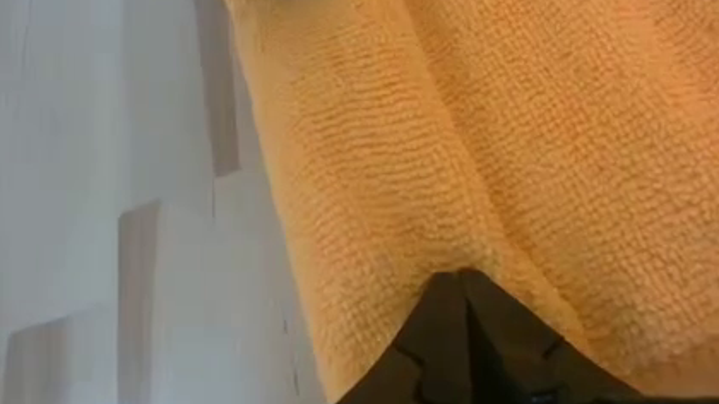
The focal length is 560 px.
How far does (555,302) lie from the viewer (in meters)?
0.105

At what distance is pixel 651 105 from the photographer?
10.9 cm

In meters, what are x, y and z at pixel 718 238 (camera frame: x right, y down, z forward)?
(0.066, 0.007, 0.098)

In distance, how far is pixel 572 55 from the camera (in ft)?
0.392

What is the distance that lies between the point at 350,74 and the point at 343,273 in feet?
0.153

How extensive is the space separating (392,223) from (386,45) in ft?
0.145

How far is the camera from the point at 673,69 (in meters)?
0.111

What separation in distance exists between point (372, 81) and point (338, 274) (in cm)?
4.5

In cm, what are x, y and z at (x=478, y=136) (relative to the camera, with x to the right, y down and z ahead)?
(2.7, -1.5, 12.2)

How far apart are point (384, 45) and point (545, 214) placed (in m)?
0.054

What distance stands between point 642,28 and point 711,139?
0.096 ft

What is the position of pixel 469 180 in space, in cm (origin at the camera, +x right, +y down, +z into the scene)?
(2.3, -0.5, 11.6)

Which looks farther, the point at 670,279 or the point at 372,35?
the point at 372,35

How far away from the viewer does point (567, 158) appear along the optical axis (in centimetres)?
11.3

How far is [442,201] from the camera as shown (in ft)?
0.374

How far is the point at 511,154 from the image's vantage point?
118 mm

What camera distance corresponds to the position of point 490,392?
77mm

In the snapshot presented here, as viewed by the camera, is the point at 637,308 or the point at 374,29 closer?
the point at 637,308

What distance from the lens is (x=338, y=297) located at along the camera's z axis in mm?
113

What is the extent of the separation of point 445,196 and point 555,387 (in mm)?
57
